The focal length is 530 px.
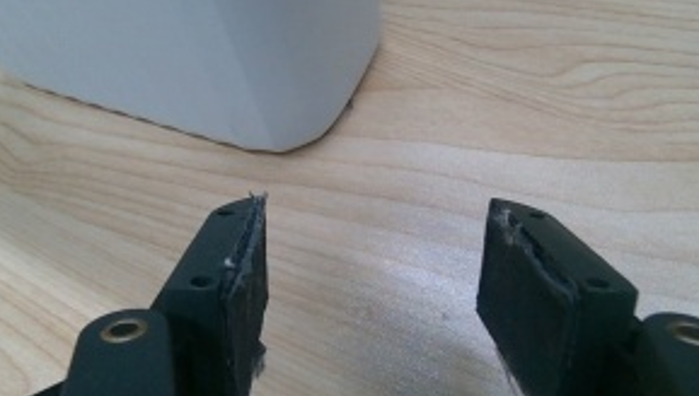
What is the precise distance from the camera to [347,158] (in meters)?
0.160

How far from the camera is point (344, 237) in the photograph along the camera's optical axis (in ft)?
0.478

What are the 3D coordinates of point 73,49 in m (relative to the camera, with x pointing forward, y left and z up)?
(0.152, 0.080, 0.043)

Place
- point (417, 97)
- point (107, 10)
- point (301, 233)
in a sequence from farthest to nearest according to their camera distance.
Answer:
point (417, 97) → point (301, 233) → point (107, 10)

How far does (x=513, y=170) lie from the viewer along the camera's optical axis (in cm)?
15.1

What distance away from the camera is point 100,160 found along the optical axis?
172 millimetres

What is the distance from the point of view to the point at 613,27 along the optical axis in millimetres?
176

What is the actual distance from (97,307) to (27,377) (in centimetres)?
2.5

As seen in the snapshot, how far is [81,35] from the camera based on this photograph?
0.143 metres

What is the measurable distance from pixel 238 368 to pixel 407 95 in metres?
0.116

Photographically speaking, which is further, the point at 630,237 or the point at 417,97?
the point at 417,97

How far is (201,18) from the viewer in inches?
4.59

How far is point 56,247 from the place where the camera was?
15.5 centimetres

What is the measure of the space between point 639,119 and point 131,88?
15.0 cm

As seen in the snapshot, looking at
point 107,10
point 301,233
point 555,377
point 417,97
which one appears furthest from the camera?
point 417,97

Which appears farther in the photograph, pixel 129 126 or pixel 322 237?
pixel 129 126

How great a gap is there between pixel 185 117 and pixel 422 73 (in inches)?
3.03

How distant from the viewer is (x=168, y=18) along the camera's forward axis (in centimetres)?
12.0

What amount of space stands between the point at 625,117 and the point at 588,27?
0.127 ft

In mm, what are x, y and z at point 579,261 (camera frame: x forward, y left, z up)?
(78, -34, -9)

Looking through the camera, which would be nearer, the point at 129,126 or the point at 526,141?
the point at 526,141

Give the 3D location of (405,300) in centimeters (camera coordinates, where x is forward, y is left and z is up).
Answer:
(13.4, -1.4, -2.6)

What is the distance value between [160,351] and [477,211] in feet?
0.335
